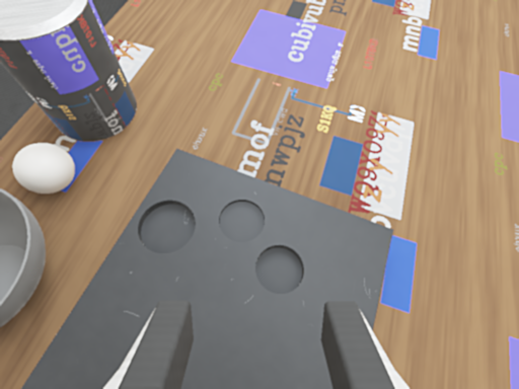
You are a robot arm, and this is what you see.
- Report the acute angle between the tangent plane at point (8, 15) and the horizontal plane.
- about 0°
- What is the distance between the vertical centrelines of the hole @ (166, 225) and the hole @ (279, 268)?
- about 9 cm
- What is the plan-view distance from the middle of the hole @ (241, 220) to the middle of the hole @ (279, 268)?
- about 4 cm
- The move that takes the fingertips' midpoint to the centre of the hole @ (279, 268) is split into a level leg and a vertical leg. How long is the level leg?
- about 4 cm
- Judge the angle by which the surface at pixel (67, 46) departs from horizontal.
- about 90°
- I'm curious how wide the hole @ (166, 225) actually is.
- about 4 cm
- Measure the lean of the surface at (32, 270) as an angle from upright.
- about 9°
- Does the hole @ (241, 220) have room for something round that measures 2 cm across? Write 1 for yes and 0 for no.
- 1
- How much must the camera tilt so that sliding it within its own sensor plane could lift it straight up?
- about 64°
